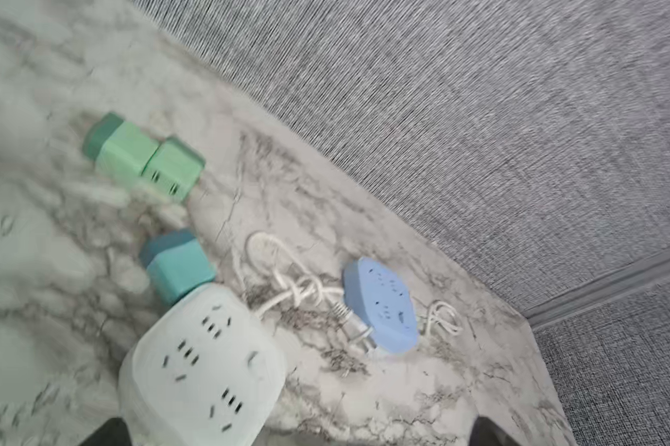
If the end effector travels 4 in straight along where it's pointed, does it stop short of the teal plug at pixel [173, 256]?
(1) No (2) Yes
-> 2
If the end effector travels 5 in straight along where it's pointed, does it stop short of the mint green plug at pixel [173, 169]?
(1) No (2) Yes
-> 2
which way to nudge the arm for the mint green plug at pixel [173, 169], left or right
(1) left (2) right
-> 1
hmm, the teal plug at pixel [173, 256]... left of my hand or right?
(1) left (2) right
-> 1
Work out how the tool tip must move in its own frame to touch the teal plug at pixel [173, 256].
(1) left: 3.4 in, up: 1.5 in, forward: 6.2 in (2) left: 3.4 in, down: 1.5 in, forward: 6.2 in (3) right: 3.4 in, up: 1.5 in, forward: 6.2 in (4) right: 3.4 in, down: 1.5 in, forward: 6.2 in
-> 2
